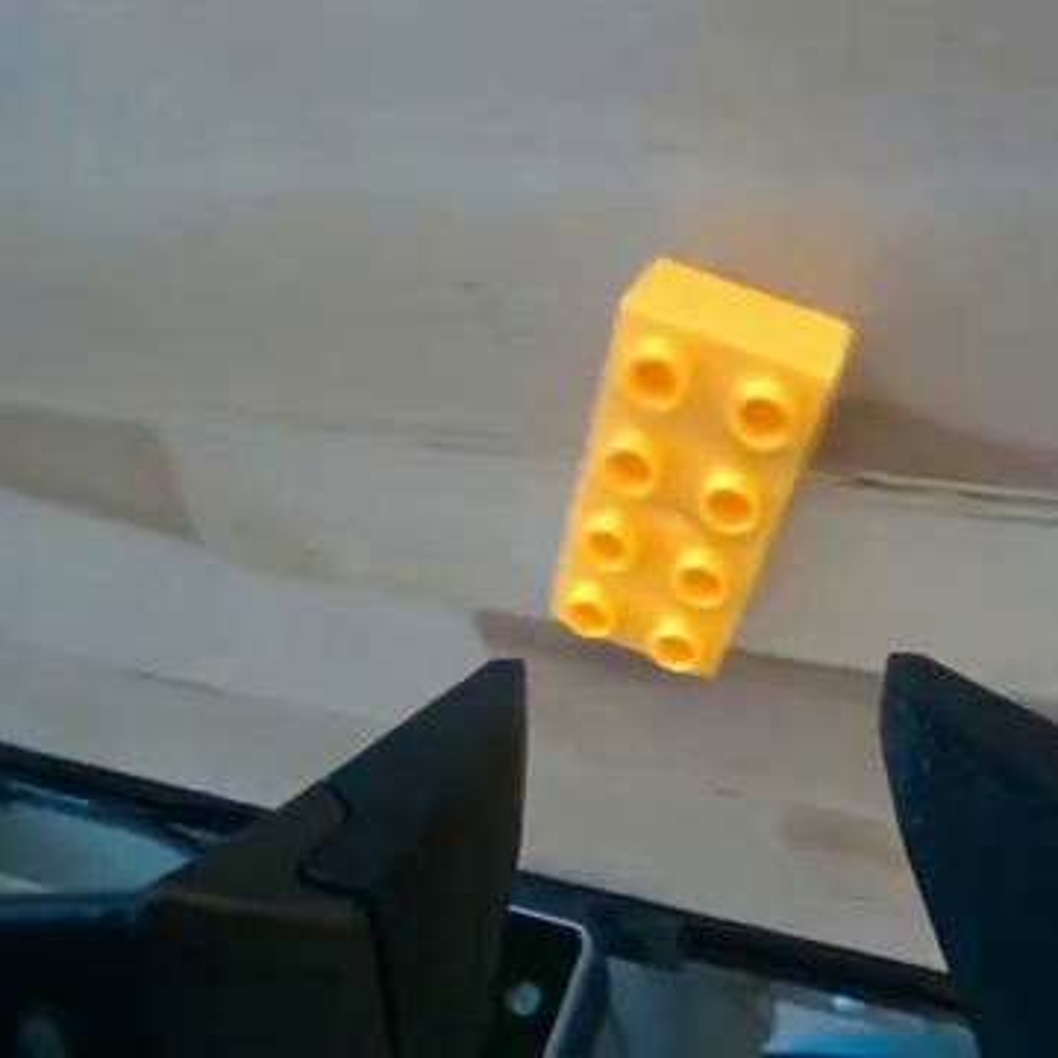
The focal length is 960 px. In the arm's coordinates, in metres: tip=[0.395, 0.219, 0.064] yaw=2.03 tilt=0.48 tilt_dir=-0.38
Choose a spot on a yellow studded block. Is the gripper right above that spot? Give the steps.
Yellow studded block: pixel (727, 357)
Spot straight below the gripper: (803, 479)
Offset right in the picture: about -0.013 m
Offset up in the picture: about 0.016 m
Picture right, in the arm's axes = (cos(yaw), sin(yaw)) = (cos(2.03), sin(2.03)) = (-0.443, 0.896)
Picture up, in the arm's axes = (-sin(yaw), cos(yaw)) = (-0.896, -0.443)
Move = offset right * picture right + offset up * picture up = -0.013 * (-0.443, 0.896) + 0.016 * (-0.896, -0.443) = (-0.009, -0.019) m
Goal = tip + move = (0.395, 0.219) + (-0.009, -0.019) = (0.386, 0.200) m
Length of the move = sqrt((-0.009)^2 + (-0.019)^2) = 0.021 m
Lined up (within 0.02 m)? 0.021 >= 0.02, so no
